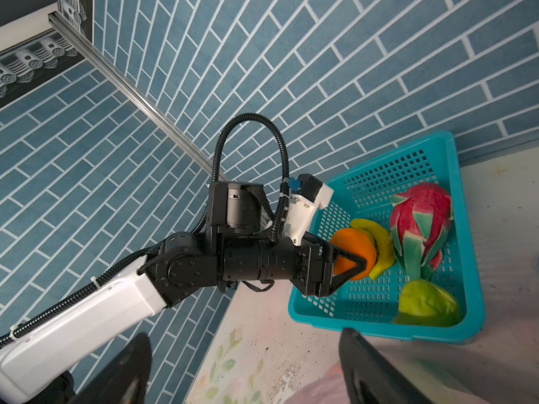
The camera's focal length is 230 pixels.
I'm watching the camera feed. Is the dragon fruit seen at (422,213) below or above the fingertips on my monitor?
Above
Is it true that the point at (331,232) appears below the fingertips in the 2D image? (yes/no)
No
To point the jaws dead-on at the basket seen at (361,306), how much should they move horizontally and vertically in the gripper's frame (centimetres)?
23.0 cm right / 25.8 cm down
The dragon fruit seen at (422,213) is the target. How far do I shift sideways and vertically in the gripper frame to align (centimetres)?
28.8 cm right / 7.7 cm down
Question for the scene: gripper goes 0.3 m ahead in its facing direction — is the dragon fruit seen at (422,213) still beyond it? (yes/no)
No
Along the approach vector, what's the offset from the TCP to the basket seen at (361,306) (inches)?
9.7 in
